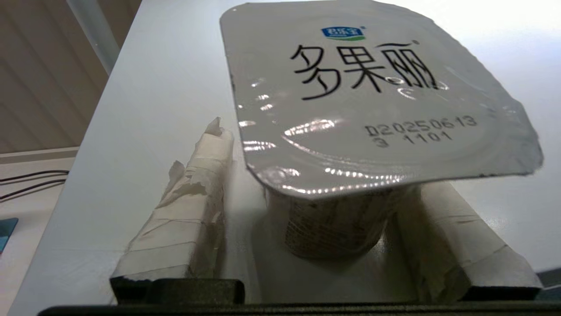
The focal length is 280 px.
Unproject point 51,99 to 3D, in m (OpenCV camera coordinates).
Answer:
(-0.532, -0.137, 0.659)

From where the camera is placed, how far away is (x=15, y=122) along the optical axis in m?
0.69

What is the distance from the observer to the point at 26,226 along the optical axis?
657 mm

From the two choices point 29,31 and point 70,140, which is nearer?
point 29,31

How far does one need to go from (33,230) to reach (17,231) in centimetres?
3.4

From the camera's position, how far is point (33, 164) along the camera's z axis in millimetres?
775

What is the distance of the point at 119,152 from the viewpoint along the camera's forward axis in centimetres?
17.0

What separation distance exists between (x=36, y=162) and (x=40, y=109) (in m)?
0.20

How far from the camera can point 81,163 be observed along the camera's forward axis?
166 millimetres

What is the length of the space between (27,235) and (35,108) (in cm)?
29.3

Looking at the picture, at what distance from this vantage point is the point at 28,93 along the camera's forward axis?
640mm

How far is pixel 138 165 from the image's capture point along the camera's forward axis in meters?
0.16

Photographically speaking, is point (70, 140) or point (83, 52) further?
point (70, 140)

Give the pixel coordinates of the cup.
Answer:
(372, 96)

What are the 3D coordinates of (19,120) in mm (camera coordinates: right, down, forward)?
(-630, -93, 687)

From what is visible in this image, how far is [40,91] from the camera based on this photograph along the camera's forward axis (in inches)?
25.21

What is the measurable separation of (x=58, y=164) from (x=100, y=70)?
0.34 m
